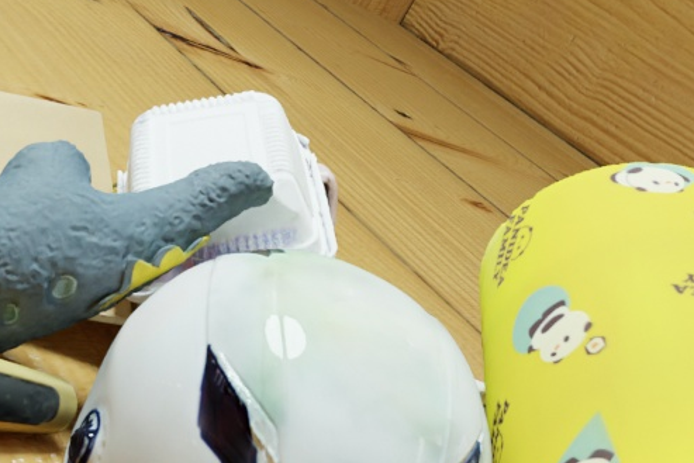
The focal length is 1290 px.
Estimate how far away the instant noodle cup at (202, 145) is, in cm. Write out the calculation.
Edges: (122, 183), (334, 182)
True span: about 13.7 cm
Span in the image = sqrt((334 - 122)^2 + (183 - 182)^2) = 212 px
Depth = focal length * true span / span in the image = 1290 * 13.7 / 212 = 83.4 cm
